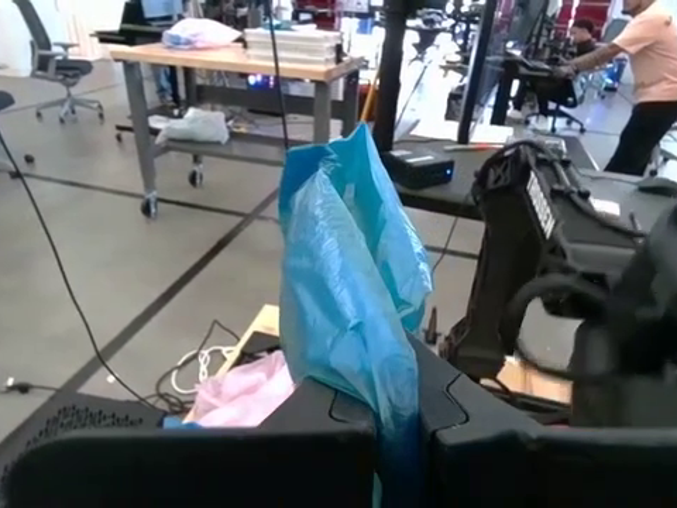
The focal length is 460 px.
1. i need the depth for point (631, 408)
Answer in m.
Approx. 0.216 meters.
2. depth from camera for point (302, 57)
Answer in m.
Approx. 2.252 meters.
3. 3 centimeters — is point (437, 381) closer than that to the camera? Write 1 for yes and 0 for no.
0
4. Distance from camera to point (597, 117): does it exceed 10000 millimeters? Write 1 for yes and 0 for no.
0
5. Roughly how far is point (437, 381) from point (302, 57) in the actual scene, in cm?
Approx. 240.3 centimeters.
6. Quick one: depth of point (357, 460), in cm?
Approx. 3.5 centimeters.
